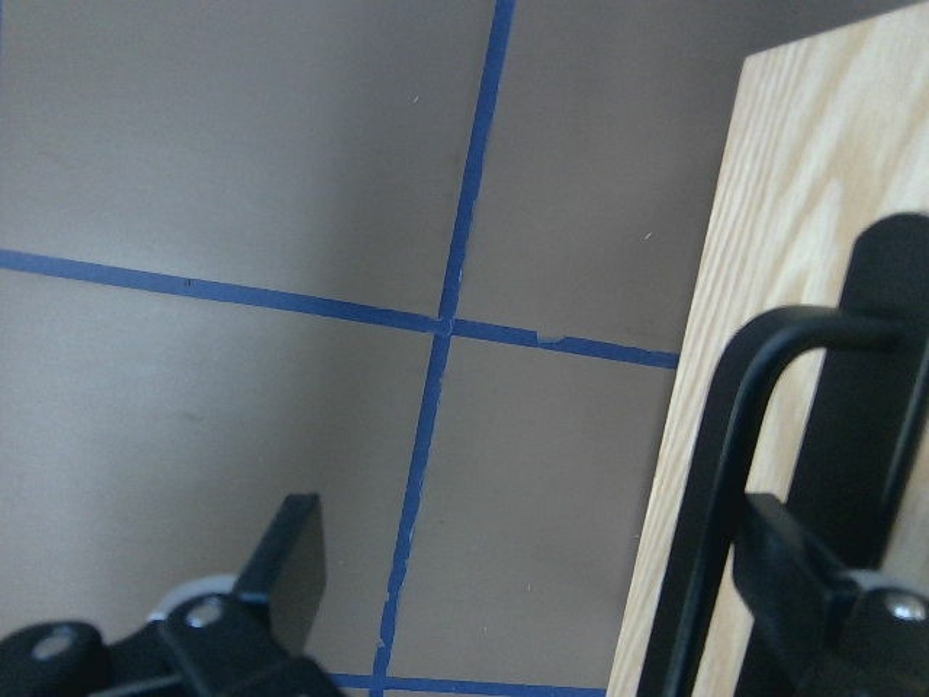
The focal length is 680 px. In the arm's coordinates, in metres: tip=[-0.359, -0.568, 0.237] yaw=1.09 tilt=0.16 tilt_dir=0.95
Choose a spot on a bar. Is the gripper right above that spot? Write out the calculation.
Bar: at (726, 478)
Spot straight below the gripper: (442, 323)
Offset right in the image ≈ 0.035 m
Offset up in the image ≈ 0.018 m (as if seen from straight overhead; perspective puts the point's pixel below the landing spot)
Image right, in the arm's axes = (cos(yaw), sin(yaw)) = (cos(1.09), sin(1.09)) = (0.462, 0.887)
Image up, in the arm's axes = (-sin(yaw), cos(yaw)) = (-0.887, 0.462)
Move = offset right · image right + offset up · image up = 0.035 · (0.462, 0.887) + 0.018 · (-0.887, 0.462) = (0.000, 0.039) m
Goal = tip + move = (-0.359, -0.568) + (0.000, 0.039) = (-0.359, -0.529) m
Length of the move = √(0.000² + 0.039²) = 0.039 m
Lined up (within 0.02 m)? 0.039 ≥ 0.02, so no
